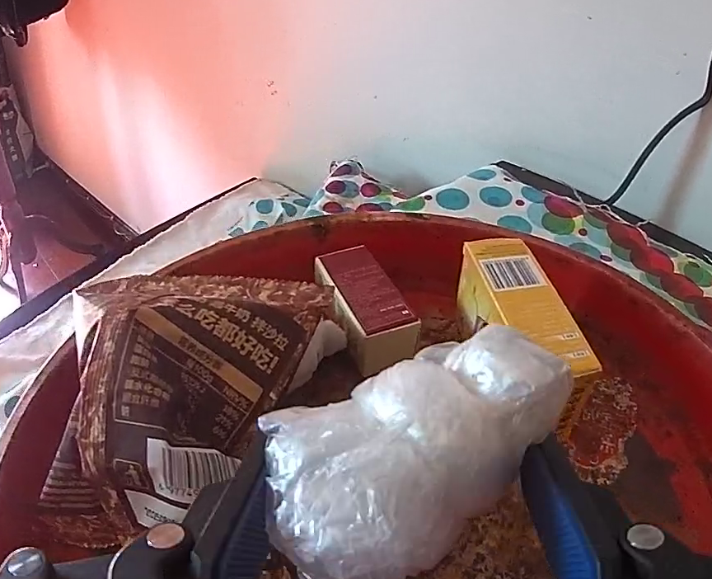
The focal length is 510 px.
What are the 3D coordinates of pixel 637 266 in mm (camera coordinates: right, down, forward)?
(187, -16, 301)

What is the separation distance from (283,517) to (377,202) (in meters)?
0.383

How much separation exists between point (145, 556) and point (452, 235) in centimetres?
22.6

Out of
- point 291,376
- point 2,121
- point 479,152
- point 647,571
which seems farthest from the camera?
point 2,121

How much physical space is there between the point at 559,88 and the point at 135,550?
403mm

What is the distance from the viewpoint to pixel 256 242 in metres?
0.255

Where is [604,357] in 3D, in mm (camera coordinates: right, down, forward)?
(127, 35, 236)

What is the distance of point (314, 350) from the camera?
21.2cm

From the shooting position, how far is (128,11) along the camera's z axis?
2.508 ft

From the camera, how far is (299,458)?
95 millimetres

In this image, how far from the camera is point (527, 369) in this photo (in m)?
0.103

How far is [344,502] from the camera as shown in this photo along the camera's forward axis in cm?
8.9

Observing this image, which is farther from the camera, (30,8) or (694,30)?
(30,8)

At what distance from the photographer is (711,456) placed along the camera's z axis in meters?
0.181

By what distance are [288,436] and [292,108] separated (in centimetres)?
55.4

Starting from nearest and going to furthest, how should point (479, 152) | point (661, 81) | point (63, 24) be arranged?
point (661, 81) < point (479, 152) < point (63, 24)

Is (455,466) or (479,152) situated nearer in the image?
(455,466)

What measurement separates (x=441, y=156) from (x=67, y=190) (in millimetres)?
1512

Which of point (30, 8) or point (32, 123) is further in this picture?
point (32, 123)

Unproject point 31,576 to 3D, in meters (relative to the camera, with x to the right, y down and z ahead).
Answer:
(-0.054, 0.045, 0.059)

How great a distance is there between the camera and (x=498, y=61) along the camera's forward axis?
383mm

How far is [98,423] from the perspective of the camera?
0.439 ft

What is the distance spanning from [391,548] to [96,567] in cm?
5.5
